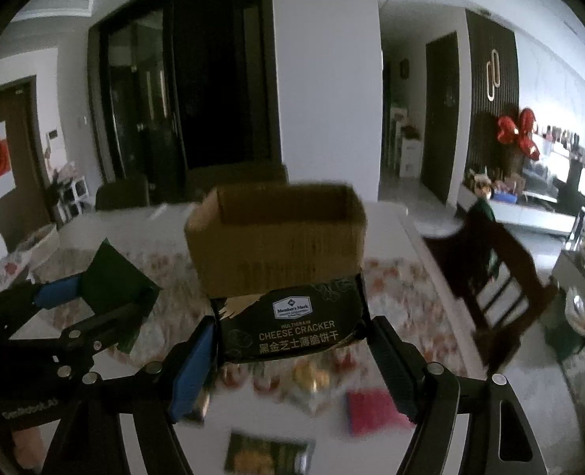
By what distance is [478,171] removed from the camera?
1.86 meters

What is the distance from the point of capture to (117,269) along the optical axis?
0.13 m

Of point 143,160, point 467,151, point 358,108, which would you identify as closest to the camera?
point 358,108

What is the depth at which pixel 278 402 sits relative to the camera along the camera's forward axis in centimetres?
23.5

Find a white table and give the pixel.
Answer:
(457, 446)

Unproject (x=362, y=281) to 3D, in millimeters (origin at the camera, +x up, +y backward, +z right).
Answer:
(-21, -114, 34)

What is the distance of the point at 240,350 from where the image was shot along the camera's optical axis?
10.0 centimetres

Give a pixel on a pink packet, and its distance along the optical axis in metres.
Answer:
[374,413], 0.195 metres

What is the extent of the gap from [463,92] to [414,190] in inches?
58.39

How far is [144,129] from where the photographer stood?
4.952 feet

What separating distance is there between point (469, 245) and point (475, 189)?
1.70 m

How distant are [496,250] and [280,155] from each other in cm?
124.3

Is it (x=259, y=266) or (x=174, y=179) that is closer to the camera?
(x=259, y=266)

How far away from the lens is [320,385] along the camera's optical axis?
0.791 feet

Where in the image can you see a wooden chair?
[501, 280]

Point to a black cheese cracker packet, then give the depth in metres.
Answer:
(291, 321), 0.107 metres

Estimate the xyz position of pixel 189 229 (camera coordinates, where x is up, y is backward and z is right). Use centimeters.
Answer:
(1.1, -29.0, -13.0)

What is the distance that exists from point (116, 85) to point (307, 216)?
2055 millimetres

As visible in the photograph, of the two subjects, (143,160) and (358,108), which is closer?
(358,108)

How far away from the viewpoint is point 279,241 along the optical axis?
0.29 metres

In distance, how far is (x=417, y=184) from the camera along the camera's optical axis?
10.084 feet

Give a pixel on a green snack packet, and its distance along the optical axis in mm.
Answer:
[269,456], 168 mm
